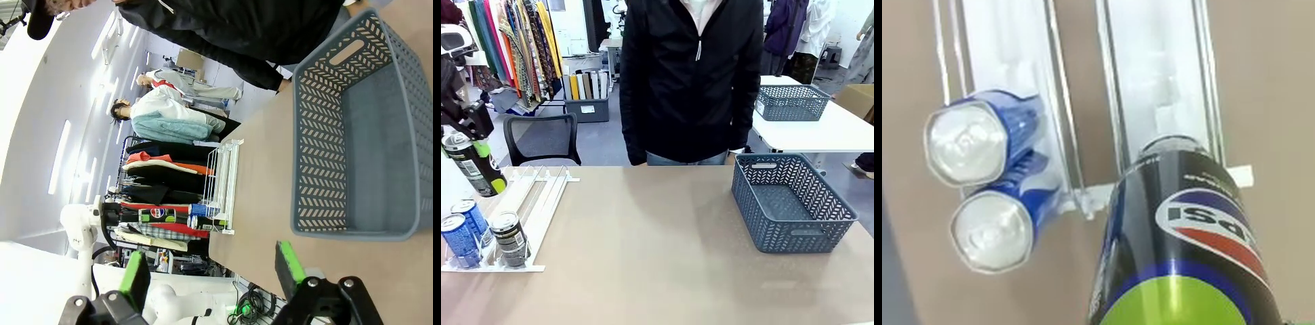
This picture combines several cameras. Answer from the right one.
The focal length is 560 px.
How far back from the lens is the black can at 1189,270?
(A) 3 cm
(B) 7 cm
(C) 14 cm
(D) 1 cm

(C) 14 cm

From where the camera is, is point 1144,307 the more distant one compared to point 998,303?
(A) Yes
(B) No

(B) No

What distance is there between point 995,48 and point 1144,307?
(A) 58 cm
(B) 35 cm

(B) 35 cm

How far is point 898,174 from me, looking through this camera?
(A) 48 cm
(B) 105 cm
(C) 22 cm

(A) 48 cm

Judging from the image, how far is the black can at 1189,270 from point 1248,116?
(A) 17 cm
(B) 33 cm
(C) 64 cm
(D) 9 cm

(B) 33 cm

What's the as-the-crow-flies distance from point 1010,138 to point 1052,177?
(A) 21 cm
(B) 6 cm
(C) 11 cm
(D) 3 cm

(C) 11 cm

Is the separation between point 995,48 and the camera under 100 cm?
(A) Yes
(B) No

(A) Yes

